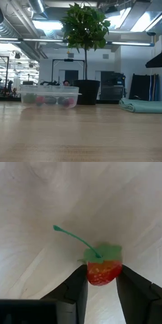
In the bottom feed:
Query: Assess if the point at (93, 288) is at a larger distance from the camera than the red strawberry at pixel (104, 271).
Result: Yes
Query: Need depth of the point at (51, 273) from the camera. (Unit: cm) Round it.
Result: About 12cm
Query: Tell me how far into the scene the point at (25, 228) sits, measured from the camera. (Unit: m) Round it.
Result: About 0.11m
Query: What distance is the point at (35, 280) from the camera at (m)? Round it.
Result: About 0.12m
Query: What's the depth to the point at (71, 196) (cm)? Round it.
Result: About 10cm
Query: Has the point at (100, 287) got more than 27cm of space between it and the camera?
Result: No
